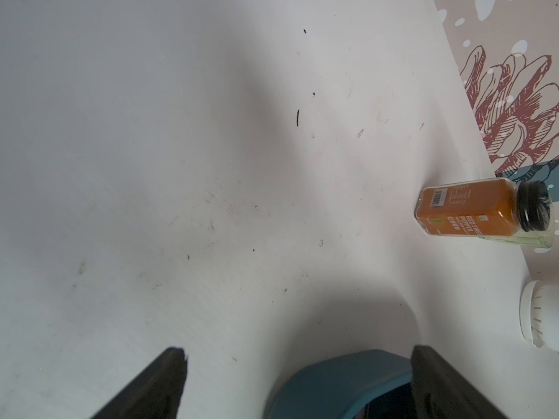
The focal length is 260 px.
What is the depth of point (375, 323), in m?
0.25
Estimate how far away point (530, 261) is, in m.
0.58
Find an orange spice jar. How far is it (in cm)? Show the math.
Pixel: (485, 209)
Edge pixels: (482, 180), (482, 236)
Size in the image = 236 − 180 = 56 px
Real size ≈ 5.3 cm
Depth = focal length × real size ÷ size in the image = 260 × 5.3 ÷ 56 = 24.6 cm
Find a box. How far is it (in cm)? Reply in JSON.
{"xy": [318, 388], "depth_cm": 16.1}
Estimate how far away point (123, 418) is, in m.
0.06
